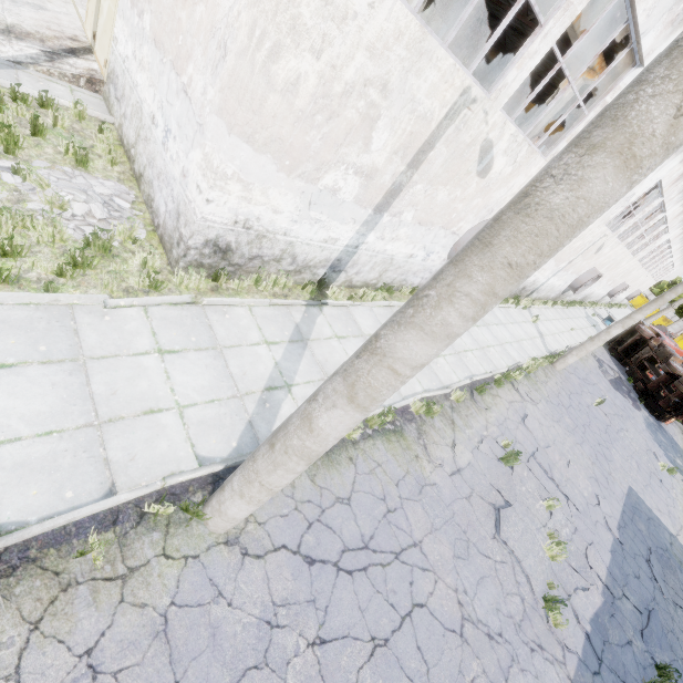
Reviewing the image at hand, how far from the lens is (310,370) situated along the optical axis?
7.28 meters

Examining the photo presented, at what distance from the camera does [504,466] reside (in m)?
8.99

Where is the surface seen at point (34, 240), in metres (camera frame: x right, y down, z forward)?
(-4.81, -1.58, 5.57)

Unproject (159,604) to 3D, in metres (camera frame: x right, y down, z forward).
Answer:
(-1.93, 2.79, 3.80)

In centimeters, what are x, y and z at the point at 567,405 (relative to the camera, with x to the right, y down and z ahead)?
(924, 262, 1448)

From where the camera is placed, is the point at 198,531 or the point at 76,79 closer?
the point at 198,531

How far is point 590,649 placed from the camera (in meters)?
6.89

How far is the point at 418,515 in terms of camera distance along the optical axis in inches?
258

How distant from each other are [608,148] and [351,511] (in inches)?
223

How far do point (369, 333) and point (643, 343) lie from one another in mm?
26300

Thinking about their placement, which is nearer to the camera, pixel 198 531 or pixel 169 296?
pixel 198 531

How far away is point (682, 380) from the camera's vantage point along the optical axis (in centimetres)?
2074

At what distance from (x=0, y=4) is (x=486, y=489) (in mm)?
17088

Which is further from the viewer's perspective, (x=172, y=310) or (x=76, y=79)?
(x=76, y=79)

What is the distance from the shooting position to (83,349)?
4.98m

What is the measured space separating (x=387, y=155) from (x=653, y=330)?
29.2 m

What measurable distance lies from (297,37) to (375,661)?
26.5ft

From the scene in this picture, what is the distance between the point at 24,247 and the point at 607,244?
84.7ft

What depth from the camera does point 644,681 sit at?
7.11 metres

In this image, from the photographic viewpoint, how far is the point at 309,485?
5658 mm

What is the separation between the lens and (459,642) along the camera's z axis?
545cm

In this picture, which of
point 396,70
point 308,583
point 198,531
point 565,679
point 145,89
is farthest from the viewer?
point 145,89

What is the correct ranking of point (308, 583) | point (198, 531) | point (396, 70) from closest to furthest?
point (198, 531)
point (308, 583)
point (396, 70)
